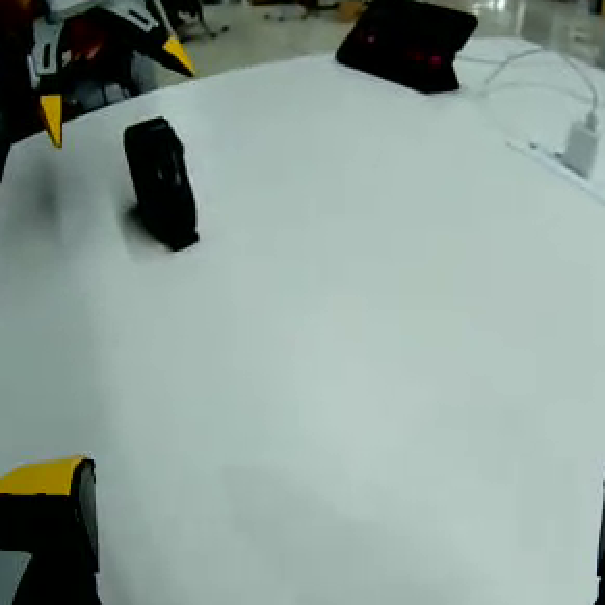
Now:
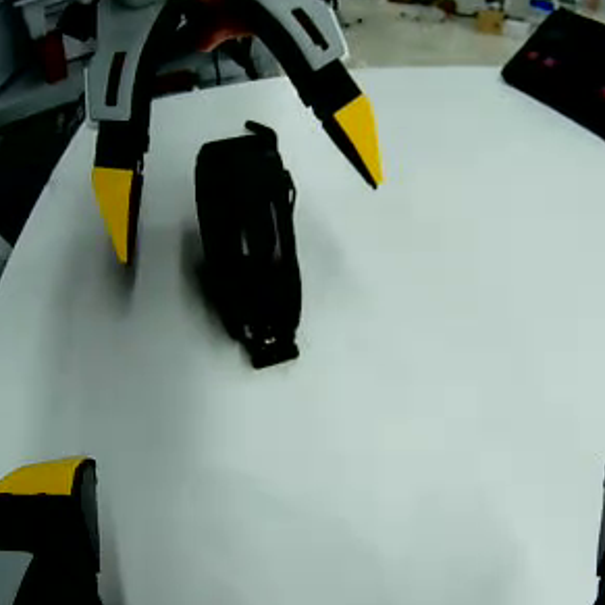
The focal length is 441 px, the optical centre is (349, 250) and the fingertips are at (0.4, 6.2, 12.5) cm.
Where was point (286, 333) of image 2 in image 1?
[190, 229]
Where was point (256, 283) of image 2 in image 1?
[166, 204]
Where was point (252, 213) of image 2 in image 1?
[160, 153]
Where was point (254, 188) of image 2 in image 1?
[159, 139]
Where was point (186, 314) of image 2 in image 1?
[126, 240]
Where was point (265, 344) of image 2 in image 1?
[176, 235]
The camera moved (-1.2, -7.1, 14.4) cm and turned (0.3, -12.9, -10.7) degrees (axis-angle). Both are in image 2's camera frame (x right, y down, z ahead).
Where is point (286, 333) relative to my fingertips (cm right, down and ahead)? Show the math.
Same point in image 1: (190, 229)
Lens distortion: small
Without the rotation = (190, 229) rotated by (-0.3, 12.9, 10.7) degrees = (301, 214)
Shift in y = 214 - 333 = -119 px
Pixels from centre = 214 - 250 = -36 px
Depth = (focal length * move down - pixels from centre * move ahead) / shift = (441 * (-7.1) - (-36) * 14.4) / (-119) = (-3131.1 - (-518.4)) / (-119) = -2612.7 / (-119) = 22.0 cm
Right of the camera: about -3.2 cm
Down from the camera: about 4.3 cm
Offset = (right, down, depth) - fingertips = (-3.2, 4.3, 22.0) - (0.4, 6.2, 12.5) = (-3.6, -1.9, 9.5) cm
Between the fingers? no
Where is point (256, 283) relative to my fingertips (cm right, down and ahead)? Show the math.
Same point in image 1: (166, 204)
Lens distortion: too large to triangulate
Depth: about 20.5 cm
Right of the camera = (x - centre x) * depth / focal length = (256 - 349) * 20.5 / 441 = -4.3 cm
Down from the camera = (y - centre y) * depth / focal length = (283 - 250) * 20.5 / 441 = 1.5 cm
Offset = (right, down, depth) - fingertips = (-4.3, 1.5, 20.5) - (0.4, 6.2, 12.5) = (-4.7, -4.7, 8.0) cm
Between the fingers? no
